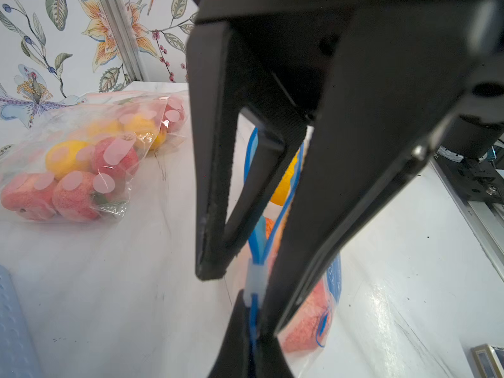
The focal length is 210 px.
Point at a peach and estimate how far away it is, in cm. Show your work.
Pixel: (26, 194)
Opposite edges: (28, 174), (28, 219)
Apparent span = 219 - 174 = 45 px
True span ≈ 5.6 cm
Depth = focal length · true span / apparent span = 210 · 5.6 / 45 = 26.1 cm
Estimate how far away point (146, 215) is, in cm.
30.0
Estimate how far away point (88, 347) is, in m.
0.200
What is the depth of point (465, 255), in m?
0.251
